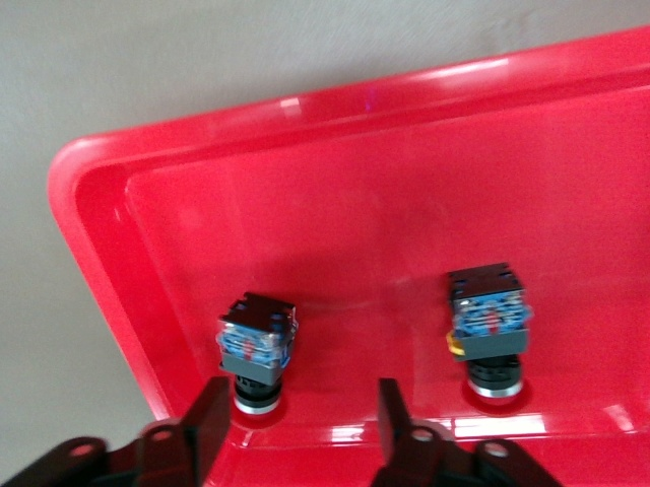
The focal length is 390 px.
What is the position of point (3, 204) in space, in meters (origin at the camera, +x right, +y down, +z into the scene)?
(-0.197, -0.026, 0.236)

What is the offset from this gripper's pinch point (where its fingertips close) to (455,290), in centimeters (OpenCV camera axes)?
(7.7, -4.0, 4.1)

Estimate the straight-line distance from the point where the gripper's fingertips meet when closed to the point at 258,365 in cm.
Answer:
6.6

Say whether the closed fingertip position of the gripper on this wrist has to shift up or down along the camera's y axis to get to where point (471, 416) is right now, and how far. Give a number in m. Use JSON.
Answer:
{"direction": "down", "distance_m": 0.056}

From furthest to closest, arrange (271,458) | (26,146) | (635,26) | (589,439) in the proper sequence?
(271,458), (589,439), (26,146), (635,26)

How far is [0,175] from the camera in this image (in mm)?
227

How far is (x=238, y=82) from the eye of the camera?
19.1 centimetres

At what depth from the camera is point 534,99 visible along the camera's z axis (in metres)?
0.174

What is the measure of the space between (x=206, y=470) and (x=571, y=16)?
22.4cm

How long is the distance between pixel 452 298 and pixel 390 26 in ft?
0.437

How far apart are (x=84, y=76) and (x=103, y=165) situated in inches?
2.13

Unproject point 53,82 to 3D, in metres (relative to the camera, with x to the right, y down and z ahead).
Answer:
(-0.141, -0.085, 0.200)

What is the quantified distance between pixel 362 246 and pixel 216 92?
10.9 cm

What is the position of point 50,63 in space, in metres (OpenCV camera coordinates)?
(-0.140, -0.093, 0.196)

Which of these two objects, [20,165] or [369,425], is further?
[369,425]

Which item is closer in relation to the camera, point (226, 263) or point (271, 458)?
point (226, 263)

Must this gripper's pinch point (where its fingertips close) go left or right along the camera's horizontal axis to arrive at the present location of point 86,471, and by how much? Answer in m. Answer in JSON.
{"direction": "left", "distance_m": 0.050}

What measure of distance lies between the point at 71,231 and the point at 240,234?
0.084 meters

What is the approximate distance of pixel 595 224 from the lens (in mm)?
202

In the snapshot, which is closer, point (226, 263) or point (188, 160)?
point (188, 160)

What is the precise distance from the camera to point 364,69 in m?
0.181

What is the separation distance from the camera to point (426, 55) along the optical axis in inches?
6.92

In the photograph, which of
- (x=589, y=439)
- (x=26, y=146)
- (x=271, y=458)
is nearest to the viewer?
(x=26, y=146)

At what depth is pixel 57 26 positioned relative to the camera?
0.617 feet

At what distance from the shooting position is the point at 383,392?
0.142 meters

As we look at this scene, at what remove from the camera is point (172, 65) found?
190mm

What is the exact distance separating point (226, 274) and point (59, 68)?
13.7cm
